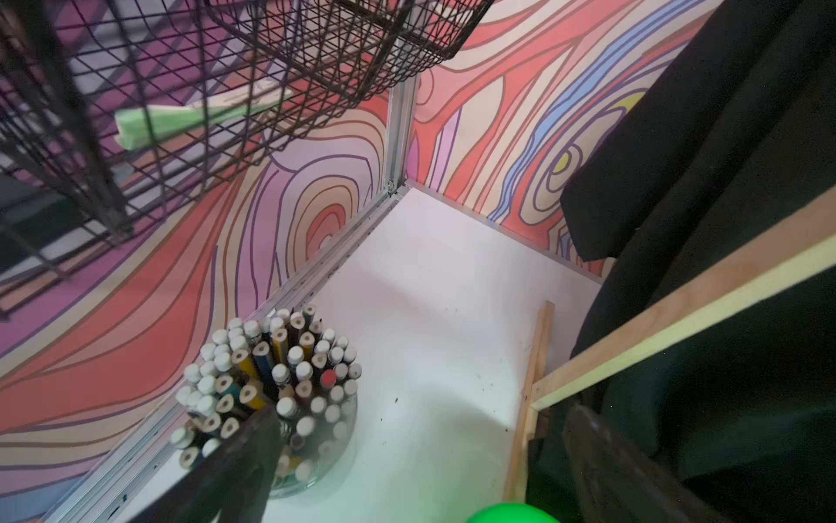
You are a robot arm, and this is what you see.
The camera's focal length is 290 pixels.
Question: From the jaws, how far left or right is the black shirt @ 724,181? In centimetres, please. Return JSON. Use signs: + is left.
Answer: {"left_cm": -20.9}

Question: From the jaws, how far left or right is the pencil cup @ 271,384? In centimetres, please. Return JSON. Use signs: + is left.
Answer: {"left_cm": 7.2}

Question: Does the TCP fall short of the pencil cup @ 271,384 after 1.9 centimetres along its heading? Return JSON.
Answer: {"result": true}

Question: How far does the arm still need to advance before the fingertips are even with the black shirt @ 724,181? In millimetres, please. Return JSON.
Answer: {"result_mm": 138}

